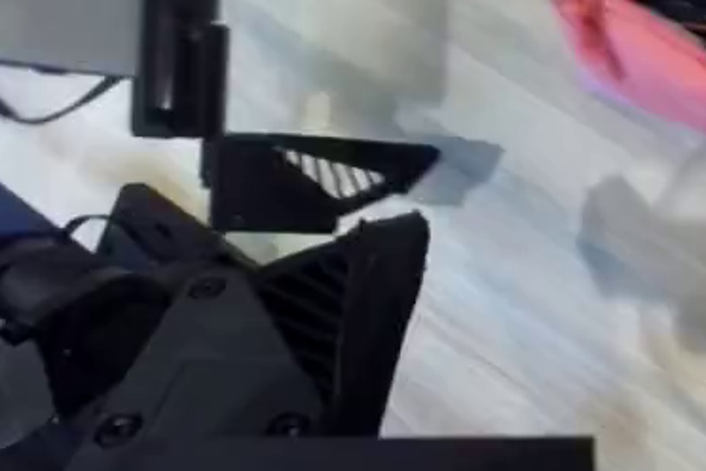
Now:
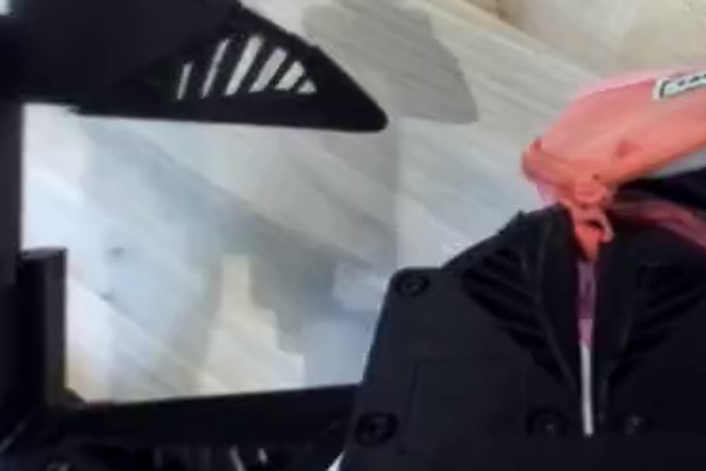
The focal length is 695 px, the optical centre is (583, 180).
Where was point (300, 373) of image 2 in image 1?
hidden
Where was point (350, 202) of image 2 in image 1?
[410, 48]
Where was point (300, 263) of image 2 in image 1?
[369, 95]
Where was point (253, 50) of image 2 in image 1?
out of view
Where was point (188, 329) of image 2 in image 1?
hidden
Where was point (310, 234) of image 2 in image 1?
[378, 73]
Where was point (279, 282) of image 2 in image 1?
[352, 110]
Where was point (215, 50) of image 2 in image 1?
out of view
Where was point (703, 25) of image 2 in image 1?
out of view
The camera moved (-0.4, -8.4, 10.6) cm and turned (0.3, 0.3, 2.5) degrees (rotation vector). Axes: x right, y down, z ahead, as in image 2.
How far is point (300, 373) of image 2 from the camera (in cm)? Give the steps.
In image 1: hidden, so can't triangulate
Estimated depth: about 33.9 cm
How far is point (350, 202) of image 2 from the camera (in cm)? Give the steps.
In image 1: (410, 48)
Lens distortion: small
Without the rotation = (410, 48) rotated by (-0.3, -0.3, -2.5) degrees = (401, 59)
Disparity in y = 59 - 202 = -143 px
Pixels from centre = 59 - 180 = -121 px
Depth = (focal length * move down - pixels from centre * move ahead) / disparity = (695 * (-8.4) - (-121) * 10.6) / (-143) = (-5838 - (-1282.6)) / (-143) = -4555.4 / (-143) = 31.9 cm
